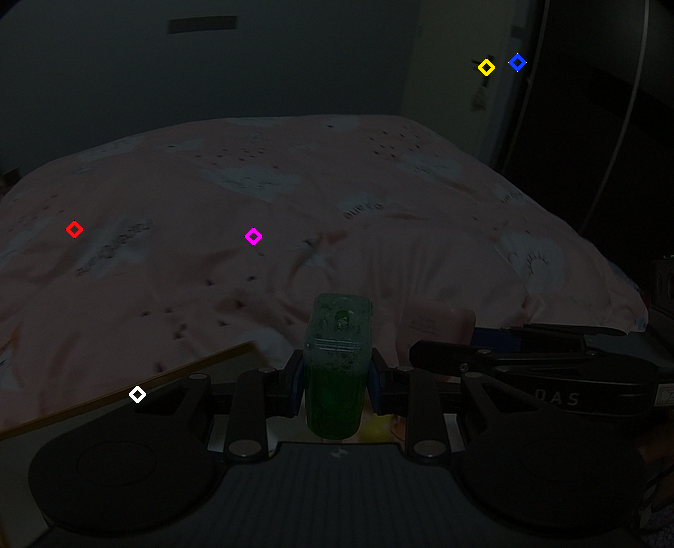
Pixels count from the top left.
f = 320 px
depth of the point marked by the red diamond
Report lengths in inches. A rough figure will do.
Roughly 16 inches from the viewpoint.
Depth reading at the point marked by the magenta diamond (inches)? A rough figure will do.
20 inches or so.
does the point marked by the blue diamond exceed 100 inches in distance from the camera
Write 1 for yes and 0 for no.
0
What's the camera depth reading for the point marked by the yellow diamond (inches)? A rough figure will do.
Depth: 63 inches.
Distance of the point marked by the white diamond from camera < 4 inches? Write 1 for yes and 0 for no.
0
